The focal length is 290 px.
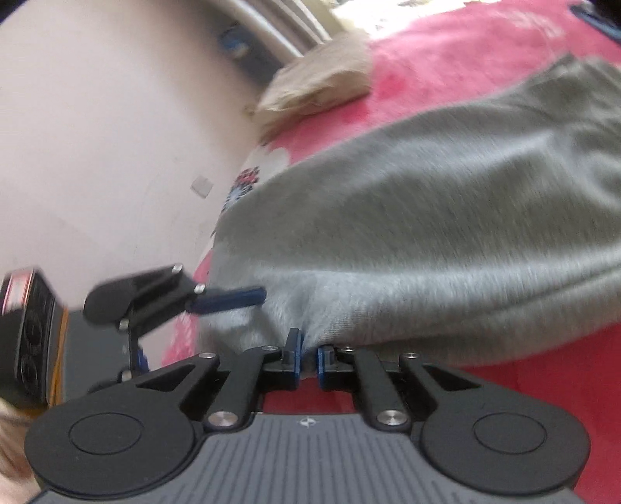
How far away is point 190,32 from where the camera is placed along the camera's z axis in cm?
100.6

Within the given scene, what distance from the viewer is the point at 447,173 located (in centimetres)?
17.5

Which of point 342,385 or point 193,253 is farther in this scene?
point 193,253

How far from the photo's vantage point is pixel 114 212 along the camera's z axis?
884 mm

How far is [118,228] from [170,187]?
0.28 meters

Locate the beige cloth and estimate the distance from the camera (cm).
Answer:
(322, 85), 37.0 cm

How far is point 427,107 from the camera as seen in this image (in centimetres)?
27.6

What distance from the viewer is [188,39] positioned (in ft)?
3.31

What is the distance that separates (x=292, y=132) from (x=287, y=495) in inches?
18.55

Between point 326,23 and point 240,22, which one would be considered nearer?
point 240,22

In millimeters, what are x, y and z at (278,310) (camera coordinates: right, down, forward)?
(-18, 27, 175)

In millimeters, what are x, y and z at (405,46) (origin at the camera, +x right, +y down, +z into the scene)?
(167, -376, 371)

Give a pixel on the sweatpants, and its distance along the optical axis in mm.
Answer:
(427,217), 178 mm

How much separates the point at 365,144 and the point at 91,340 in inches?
10.61

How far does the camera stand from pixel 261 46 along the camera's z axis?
1.10m

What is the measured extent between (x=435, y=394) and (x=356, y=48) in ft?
1.74

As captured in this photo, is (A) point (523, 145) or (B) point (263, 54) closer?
(A) point (523, 145)

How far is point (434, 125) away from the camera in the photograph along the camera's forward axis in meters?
0.21

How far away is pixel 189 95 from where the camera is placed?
1.07 meters
